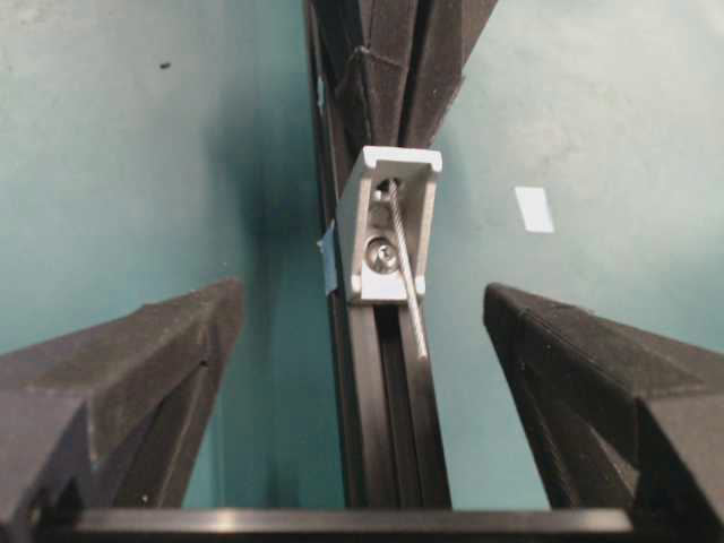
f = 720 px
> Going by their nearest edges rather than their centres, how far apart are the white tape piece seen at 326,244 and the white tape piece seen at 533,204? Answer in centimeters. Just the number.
8
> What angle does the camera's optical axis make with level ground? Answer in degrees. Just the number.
59
